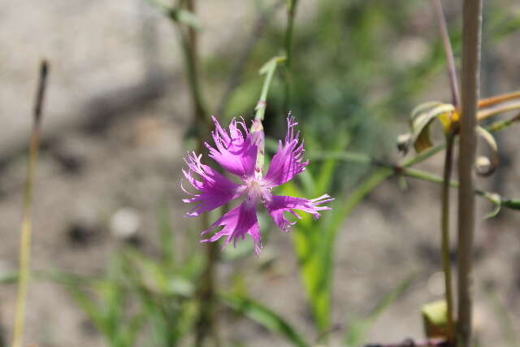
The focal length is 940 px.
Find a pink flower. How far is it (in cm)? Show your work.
Position in the image: (251, 182)
Edges: (181, 184), (332, 198)
Span in the image = √((332 - 181)² + (198 - 184)²) = 152 px
Real span ≈ 3.4 cm
Distance = focal length × real span / span in the image = 940 × 3.4 / 152 = 21.0 cm
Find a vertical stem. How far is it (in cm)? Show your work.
Position in the image: (446, 233)
Edges: (448, 134), (448, 339)
Span in the image = 339 - 134 = 205 px
Real span ≈ 5.3 cm
Distance = focal length × real span / span in the image = 940 × 5.3 / 205 = 24.3 cm
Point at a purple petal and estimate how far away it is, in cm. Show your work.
Position in the image: (287, 158)
Edges: (276, 185), (296, 123)
Span in the image = √((296 - 276)² + (185 - 123)²) = 65 px
Real span ≈ 1.5 cm
Distance = focal length × real span / span in the image = 940 × 1.5 / 65 = 21.7 cm
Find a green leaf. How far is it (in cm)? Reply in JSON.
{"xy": [435, 318], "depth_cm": 26.2}
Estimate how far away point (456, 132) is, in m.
0.237
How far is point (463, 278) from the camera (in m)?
0.250
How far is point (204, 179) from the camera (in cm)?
21.5
